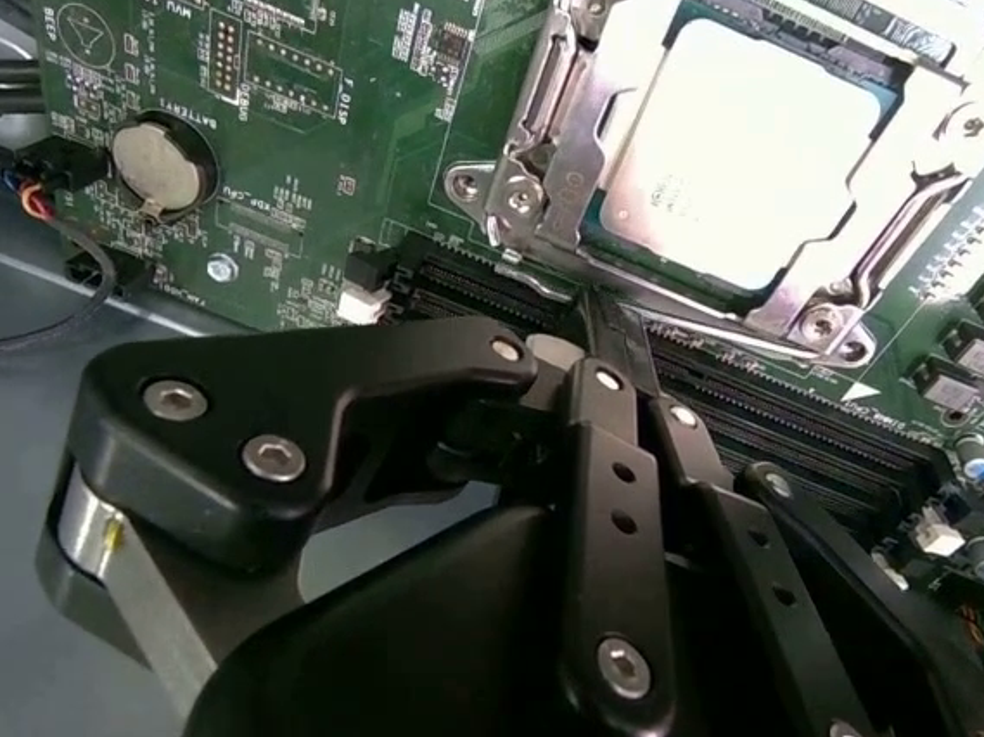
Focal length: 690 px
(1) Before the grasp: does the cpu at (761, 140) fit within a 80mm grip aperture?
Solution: yes
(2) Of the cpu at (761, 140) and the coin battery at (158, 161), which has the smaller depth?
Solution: the cpu
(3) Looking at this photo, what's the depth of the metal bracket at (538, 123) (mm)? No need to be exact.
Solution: Around 132mm.
